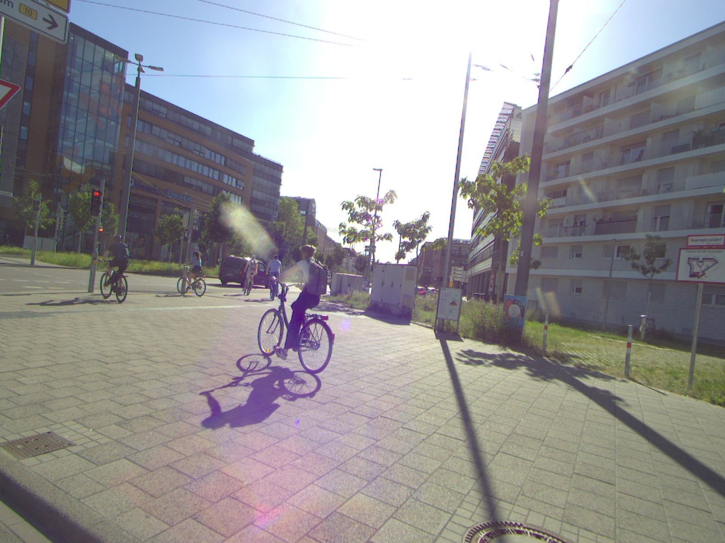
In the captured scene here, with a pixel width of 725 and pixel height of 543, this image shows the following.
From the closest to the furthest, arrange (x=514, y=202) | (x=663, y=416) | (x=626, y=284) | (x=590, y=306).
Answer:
(x=663, y=416) < (x=514, y=202) < (x=626, y=284) < (x=590, y=306)

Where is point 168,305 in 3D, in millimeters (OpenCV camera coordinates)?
(-5431, 924, 12335)

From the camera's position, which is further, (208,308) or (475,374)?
(208,308)

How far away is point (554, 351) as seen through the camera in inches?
408

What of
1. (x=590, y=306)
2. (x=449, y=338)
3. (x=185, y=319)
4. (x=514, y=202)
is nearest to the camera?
(x=185, y=319)

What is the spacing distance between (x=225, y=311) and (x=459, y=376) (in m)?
7.76

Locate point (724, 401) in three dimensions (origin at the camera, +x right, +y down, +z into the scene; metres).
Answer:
(5.69, 1.97, 7.18)

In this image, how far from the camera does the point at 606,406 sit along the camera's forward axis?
19.7ft

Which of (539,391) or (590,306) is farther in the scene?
(590,306)

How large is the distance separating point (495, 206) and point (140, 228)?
71.6 meters

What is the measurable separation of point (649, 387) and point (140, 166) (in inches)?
3088

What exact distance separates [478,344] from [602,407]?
507cm

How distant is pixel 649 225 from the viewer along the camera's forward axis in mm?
35641

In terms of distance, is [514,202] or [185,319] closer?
[185,319]

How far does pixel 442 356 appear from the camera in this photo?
867 centimetres

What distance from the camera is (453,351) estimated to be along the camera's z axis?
941cm

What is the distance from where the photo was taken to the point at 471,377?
6.84 m

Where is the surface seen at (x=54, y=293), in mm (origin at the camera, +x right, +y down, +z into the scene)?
(-9035, 626, 12797)

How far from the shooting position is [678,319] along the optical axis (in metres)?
33.3

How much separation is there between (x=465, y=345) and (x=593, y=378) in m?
3.15

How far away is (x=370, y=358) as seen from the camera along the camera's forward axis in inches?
298

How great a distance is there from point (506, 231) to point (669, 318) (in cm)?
2492

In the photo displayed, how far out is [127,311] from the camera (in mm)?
10207
